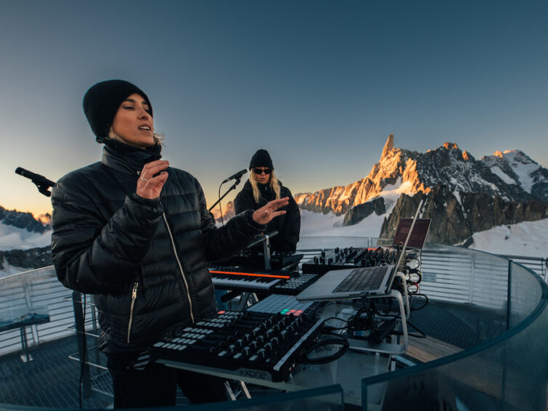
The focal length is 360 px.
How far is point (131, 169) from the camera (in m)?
1.072
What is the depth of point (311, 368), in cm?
89.0
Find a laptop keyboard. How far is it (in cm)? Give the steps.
Location: (362, 279)
Endpoints: (332, 290), (386, 271)
Size in pixels = √((386 - 332)² + (290 - 271)²) = 57 px
Actual size ≈ 18.6 cm
Distance from the camera = focal length · actual size / size in pixels = 360 · 18.6 / 57 = 117.5 cm
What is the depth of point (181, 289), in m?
1.109
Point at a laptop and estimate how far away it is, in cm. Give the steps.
Location: (357, 279)
Endpoints: (299, 300), (405, 255)
Size in pixels = √((405 - 299)² + (300 - 255)²) = 115 px
Actual size ≈ 37.0 cm
Distance from the camera = focal length · actual size / size in pixels = 360 · 37.0 / 115 = 115.8 cm
